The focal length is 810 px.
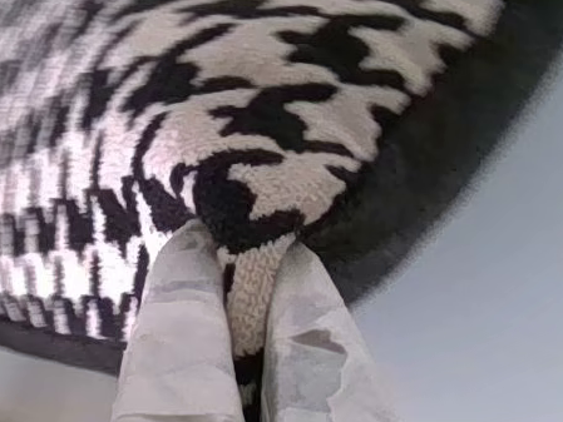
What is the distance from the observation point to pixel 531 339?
0.823ft

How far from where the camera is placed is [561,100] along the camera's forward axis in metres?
0.282

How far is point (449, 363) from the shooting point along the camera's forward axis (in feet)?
0.859

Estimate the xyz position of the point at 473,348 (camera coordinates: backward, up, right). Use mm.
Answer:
(-260, -43, 59)

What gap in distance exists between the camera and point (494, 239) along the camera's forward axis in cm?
27.3

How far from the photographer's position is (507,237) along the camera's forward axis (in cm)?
27.1

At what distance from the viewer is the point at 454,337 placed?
265 mm

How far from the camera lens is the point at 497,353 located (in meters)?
0.255

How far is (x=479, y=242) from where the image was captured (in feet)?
0.905

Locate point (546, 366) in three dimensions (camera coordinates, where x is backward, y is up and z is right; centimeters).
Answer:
(-24.5, -4.6, 7.6)

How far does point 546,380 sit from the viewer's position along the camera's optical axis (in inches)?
9.55
